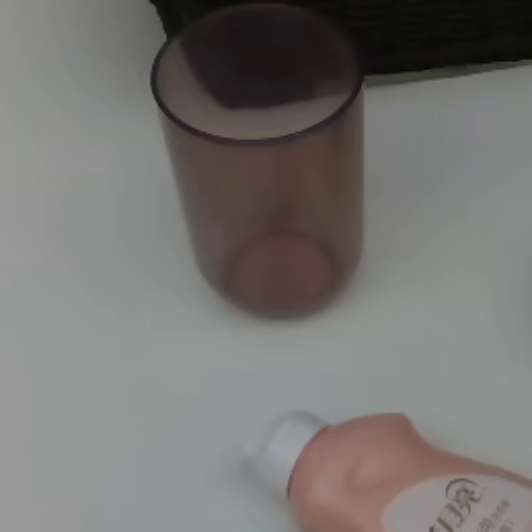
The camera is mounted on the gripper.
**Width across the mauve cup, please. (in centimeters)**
6.3 centimetres

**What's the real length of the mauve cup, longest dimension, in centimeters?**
11.1 centimetres

